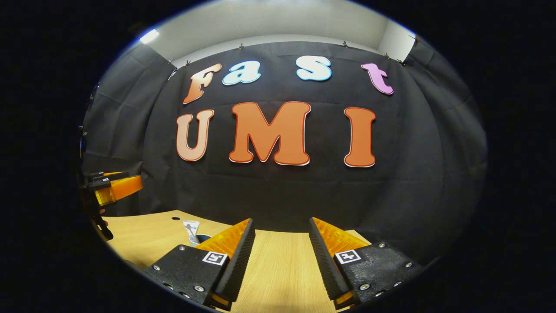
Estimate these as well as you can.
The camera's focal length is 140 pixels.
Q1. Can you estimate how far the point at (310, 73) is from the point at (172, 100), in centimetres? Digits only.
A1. 100.4

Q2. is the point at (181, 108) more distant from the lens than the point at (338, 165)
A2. yes

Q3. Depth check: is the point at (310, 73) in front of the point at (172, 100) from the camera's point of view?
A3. yes

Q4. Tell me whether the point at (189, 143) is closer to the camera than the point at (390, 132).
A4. no

